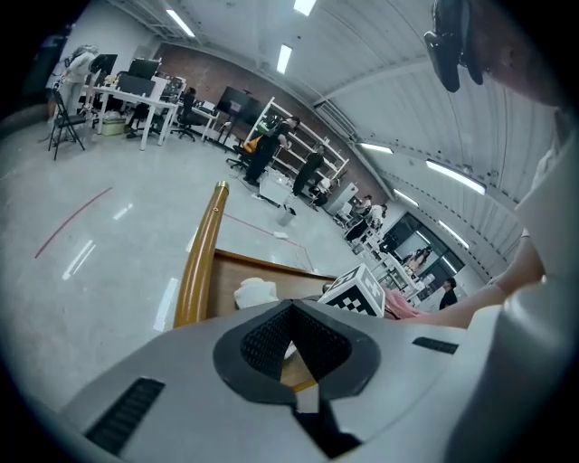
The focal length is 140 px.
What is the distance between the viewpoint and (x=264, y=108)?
2.920 meters

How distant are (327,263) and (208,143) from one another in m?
4.391

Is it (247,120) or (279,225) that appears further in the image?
(247,120)

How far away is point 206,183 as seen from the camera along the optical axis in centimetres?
173.9

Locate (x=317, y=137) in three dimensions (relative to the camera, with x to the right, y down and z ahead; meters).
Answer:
(0.856, -2.844, 3.455)

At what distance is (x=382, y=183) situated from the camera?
4.856 meters

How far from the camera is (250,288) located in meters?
0.250

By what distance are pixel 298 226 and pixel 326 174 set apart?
123.32 inches

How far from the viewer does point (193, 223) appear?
112.8cm

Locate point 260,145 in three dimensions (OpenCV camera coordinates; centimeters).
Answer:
(-51.1, -161.2, 218.7)

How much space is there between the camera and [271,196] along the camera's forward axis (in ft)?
7.951

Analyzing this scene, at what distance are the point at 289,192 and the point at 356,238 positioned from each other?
253.7 centimetres

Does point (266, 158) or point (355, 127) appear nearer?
point (266, 158)

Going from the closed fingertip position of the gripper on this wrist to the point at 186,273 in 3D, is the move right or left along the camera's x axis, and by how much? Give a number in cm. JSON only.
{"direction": "left", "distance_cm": 11.3}

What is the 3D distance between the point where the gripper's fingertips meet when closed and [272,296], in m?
0.190

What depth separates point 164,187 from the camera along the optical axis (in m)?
1.163

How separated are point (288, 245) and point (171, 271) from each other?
1350mm

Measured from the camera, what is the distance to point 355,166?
15.213 ft

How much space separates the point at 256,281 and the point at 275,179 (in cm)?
230.2

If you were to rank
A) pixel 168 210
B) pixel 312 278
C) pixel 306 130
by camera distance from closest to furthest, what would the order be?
1. pixel 312 278
2. pixel 168 210
3. pixel 306 130

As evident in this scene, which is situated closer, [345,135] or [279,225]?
[279,225]

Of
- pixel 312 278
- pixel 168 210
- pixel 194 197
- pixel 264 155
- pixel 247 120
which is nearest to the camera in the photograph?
pixel 312 278

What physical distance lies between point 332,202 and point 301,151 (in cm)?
217.5

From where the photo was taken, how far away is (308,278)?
1.461 feet

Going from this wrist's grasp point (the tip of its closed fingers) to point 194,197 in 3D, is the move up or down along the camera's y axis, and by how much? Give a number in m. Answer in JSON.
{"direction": "up", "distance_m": 0.483}

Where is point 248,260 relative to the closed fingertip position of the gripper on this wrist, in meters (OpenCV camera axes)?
(-0.108, 0.013, 0.221)

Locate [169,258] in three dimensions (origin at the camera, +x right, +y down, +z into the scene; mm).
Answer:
(-837, 167, 783)
